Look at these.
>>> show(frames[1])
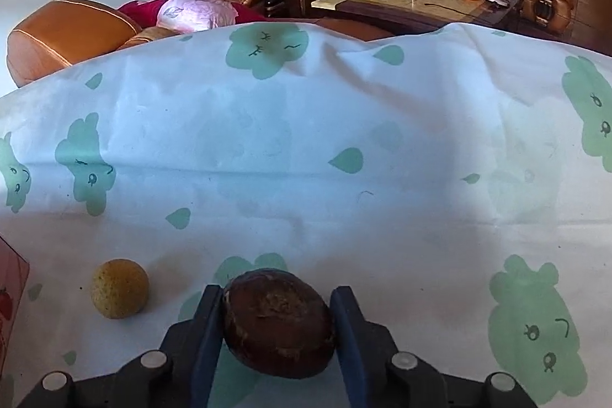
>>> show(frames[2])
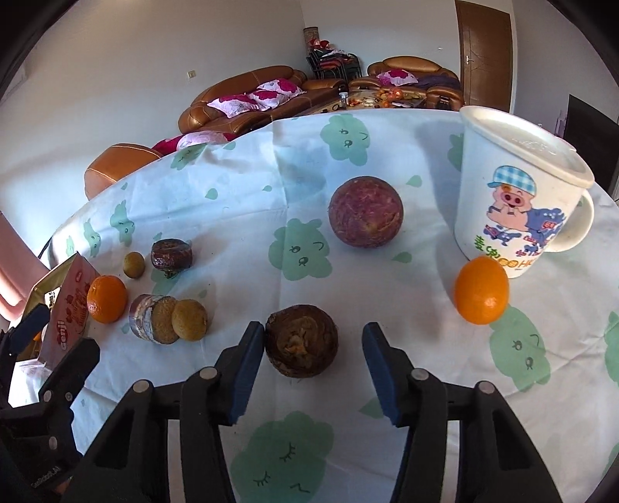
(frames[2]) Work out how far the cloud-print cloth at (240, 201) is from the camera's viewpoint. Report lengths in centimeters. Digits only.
21.5
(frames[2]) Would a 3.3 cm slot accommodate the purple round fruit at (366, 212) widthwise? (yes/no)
no
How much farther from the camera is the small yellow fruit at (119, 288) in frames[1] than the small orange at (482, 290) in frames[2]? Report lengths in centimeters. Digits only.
2.4
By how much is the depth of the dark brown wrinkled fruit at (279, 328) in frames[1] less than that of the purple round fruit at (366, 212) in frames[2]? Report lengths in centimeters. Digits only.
3.8
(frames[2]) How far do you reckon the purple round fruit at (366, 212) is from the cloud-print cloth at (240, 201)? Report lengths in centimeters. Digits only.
13.0
